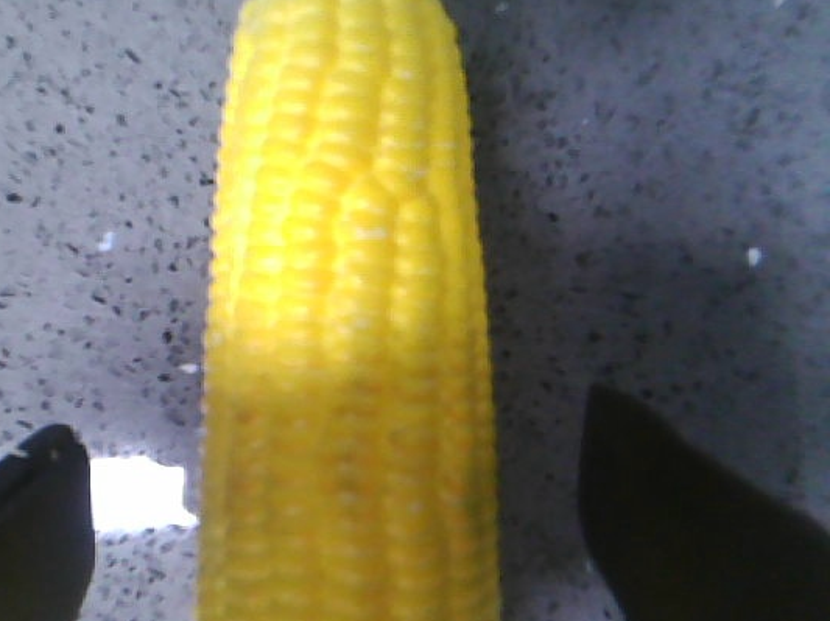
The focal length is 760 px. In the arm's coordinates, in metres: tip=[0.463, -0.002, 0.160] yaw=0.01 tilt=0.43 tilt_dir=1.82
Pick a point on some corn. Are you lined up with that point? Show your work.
Corn: pixel (351, 509)
Where the gripper would land: (346, 475)
Error right in the picture ≈ 0.001 m
Error up in the picture ≈ -0.003 m
Picture right, in the arm's axes = (cos(yaw), sin(yaw)) = (cos(0.01), sin(0.01)) = (1.000, 0.010)
Picture up, in the arm's axes = (-sin(yaw), cos(yaw)) = (-0.010, 1.000)
Move = error right × picture right + error up × picture up = 0.001 × (1.000, 0.010) + (-0.003) × (-0.010, 1.000) = (0.001, -0.003) m
New position = tip + move = (0.463, -0.002) + (0.001, -0.003) = (0.464, -0.005) m
Length of the move = √(0.001² + (-0.003)²) = 0.003 m
Lined up (within 0.02 m)? 0.003 < 0.02, so yes
